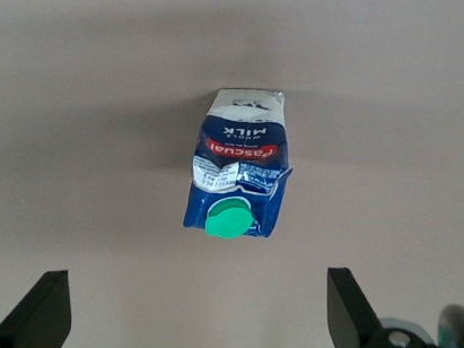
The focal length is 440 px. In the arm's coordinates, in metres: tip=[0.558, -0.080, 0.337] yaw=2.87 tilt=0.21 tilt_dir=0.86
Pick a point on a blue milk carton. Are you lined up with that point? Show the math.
Blue milk carton: pixel (241, 168)
Spot straight below the gripper: (242, 77)
Error right in the picture ≈ 0.009 m
Error up in the picture ≈ -0.019 m
Picture right, in the arm's axes = (cos(yaw), sin(yaw)) = (cos(2.87), sin(2.87)) = (-0.963, 0.268)
Picture up, in the arm's axes = (-sin(yaw), cos(yaw)) = (-0.268, -0.963)
Move = error right × picture right + error up × picture up = 0.009 × (-0.963, 0.268) + (-0.019) × (-0.268, -0.963) = (-0.004, 0.021) m
Goal = tip + move = (0.558, -0.080) + (-0.004, 0.021) = (0.554, -0.059) m
Length of the move = √((-0.004)² + 0.021²) = 0.021 m
Lined up (within 0.02 m)? 0.021 ≥ 0.02, so no
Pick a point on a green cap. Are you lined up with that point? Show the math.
Green cap: pixel (228, 222)
Spot straight below the gripper: (242, 77)
Error right in the picture ≈ 0.000 m
Error up in the picture ≈ -0.059 m
Picture right, in the arm's axes = (cos(yaw), sin(yaw)) = (cos(2.87), sin(2.87)) = (-0.963, 0.268)
Picture up, in the arm's axes = (-sin(yaw), cos(yaw)) = (-0.268, -0.963)
Move = error right × picture right + error up × picture up = 0.000 × (-0.963, 0.268) + (-0.059) × (-0.268, -0.963) = (0.016, 0.057) m
Goal = tip + move = (0.558, -0.080) + (0.016, 0.057) = (0.574, -0.023) m
Length of the move = √(0.016² + 0.057²) = 0.059 m
Lined up (within 0.02 m)? 0.059 ≥ 0.02, so no
